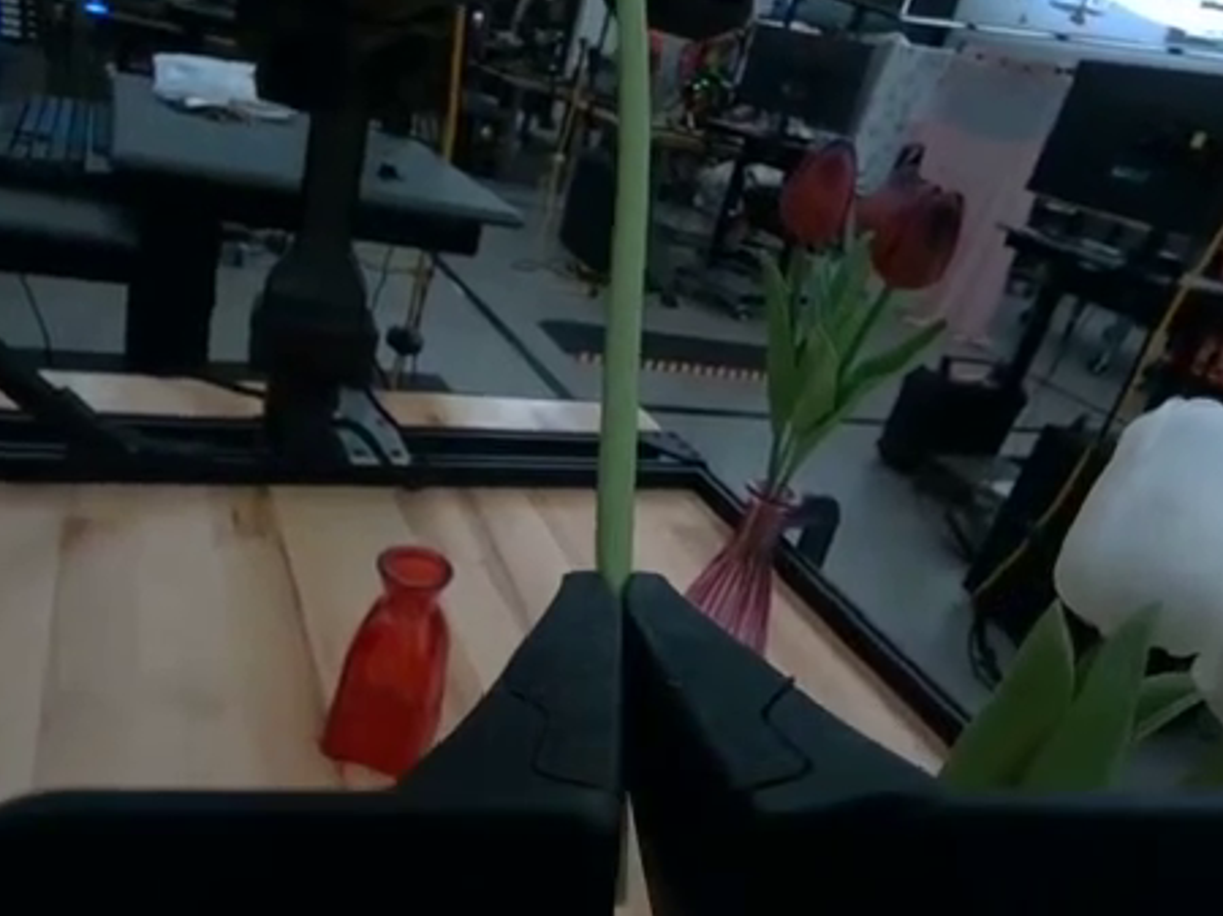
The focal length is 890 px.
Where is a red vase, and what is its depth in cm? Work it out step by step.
Location: (384, 713)
Edge pixels: (369, 764), (433, 550)
Size in pixels = √((433 - 369)² + (764 - 550)²) = 223 px
True size ≈ 11.3 cm
Distance from the camera = focal length × true size / size in pixels = 890 × 11.3 / 223 = 45.1 cm
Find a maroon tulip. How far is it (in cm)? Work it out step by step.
Location: (827, 178)
Edge pixels: (818, 150), (818, 245)
Size in pixels = 245 - 150 = 95 px
True size ≈ 4.5 cm
Distance from the camera = focal length × true size / size in pixels = 890 × 4.5 / 95 = 42.2 cm
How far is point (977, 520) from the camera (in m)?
2.831
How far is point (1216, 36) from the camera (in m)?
4.228
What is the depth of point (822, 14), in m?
4.957
